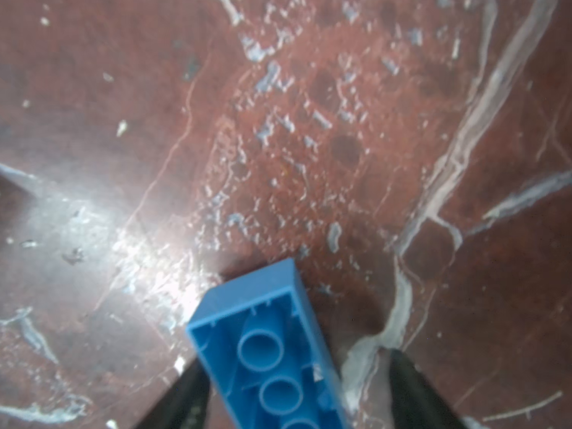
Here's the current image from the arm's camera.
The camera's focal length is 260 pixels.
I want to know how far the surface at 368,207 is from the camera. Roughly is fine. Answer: 3 inches
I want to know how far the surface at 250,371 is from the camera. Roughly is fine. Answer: 3 inches
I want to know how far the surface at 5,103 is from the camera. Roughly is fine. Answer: 3 inches
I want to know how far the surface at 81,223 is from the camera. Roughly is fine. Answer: 4 inches
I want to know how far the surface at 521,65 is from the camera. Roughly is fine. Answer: 3 inches
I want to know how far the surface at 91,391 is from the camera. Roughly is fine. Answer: 4 inches
